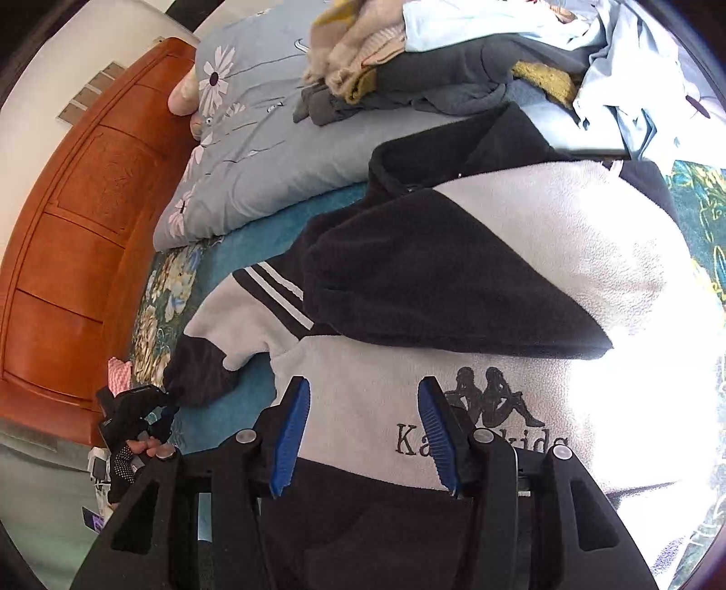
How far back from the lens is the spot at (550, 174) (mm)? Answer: 156 mm.
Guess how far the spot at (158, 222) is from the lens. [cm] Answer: 56.8 cm.
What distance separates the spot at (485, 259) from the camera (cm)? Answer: 18.6 cm.
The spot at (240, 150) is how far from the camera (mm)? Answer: 450 mm.
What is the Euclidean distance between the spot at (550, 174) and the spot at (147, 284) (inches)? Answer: 38.6 in.
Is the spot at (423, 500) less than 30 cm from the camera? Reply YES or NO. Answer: YES.
